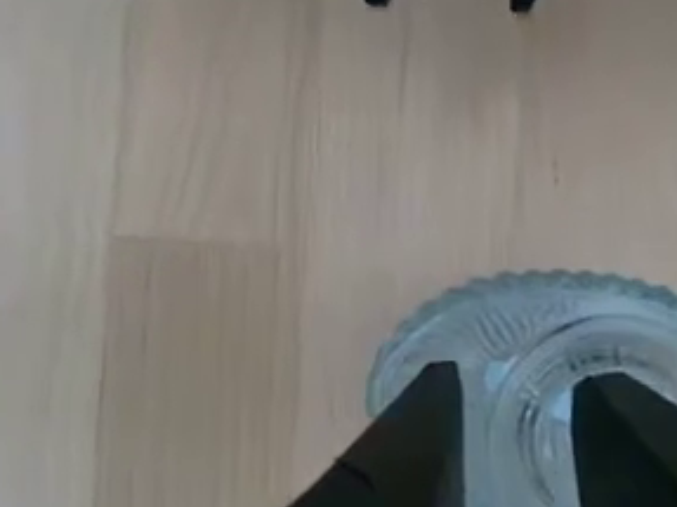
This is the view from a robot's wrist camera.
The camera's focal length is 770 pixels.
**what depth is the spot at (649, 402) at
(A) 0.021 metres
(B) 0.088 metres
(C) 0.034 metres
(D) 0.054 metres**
(B) 0.088 metres

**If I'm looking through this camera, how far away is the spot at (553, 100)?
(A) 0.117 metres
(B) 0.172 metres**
(B) 0.172 metres

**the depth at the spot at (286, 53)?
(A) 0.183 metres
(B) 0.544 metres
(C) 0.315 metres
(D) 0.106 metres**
(A) 0.183 metres

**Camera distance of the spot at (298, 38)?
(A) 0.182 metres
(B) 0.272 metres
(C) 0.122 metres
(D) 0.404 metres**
(A) 0.182 metres

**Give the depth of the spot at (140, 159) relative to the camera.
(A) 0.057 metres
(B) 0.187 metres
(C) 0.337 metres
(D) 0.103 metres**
(B) 0.187 metres

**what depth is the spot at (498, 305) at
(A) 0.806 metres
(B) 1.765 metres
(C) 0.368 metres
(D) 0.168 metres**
(D) 0.168 metres

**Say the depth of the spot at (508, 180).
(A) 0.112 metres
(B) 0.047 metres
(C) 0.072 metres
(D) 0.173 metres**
(D) 0.173 metres

